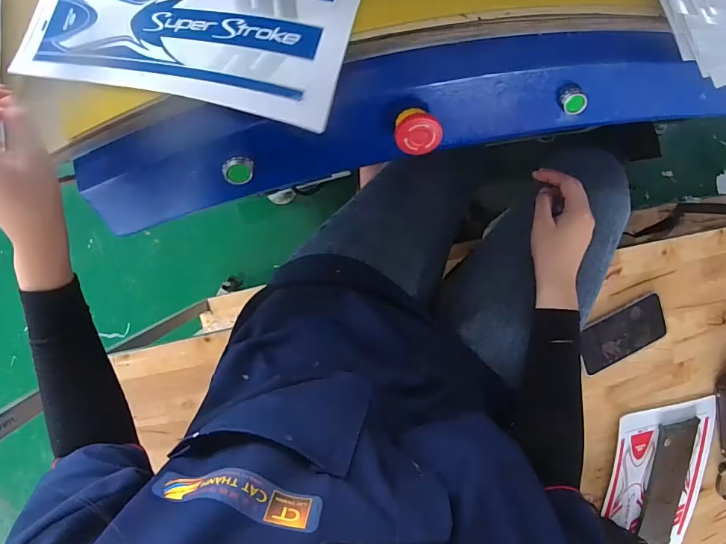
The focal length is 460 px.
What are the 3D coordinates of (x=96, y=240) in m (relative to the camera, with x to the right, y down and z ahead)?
(-0.880, -0.122, 1.339)

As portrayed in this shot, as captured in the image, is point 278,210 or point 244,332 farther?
point 278,210

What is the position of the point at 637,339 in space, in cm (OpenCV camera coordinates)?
(42.4, 9.4, 61.0)

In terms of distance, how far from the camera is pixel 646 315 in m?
0.60

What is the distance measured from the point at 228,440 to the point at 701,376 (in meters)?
0.78

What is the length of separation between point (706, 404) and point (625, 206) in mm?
424

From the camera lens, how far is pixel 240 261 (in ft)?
4.42

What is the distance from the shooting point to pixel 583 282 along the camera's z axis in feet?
1.58

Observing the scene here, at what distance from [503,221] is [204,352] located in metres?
0.45

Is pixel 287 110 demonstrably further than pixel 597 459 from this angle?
No

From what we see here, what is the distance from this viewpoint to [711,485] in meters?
0.65

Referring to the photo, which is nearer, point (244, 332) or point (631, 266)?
point (244, 332)

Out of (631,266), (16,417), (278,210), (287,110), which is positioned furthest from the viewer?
(278,210)

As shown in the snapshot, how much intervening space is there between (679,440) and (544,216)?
0.52 meters

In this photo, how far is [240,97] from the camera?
0.33 m

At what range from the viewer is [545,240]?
0.45 meters

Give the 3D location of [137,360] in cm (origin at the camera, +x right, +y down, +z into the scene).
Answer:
(-34.2, 13.0, 62.9)

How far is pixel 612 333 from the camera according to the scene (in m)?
0.61

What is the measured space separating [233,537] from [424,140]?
32.1 cm

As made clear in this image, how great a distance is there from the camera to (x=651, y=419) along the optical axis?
0.64 m

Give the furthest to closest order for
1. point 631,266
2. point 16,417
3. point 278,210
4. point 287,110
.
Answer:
1. point 278,210
2. point 631,266
3. point 16,417
4. point 287,110

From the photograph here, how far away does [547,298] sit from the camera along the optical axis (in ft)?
1.50

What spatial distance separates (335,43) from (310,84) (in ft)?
0.12
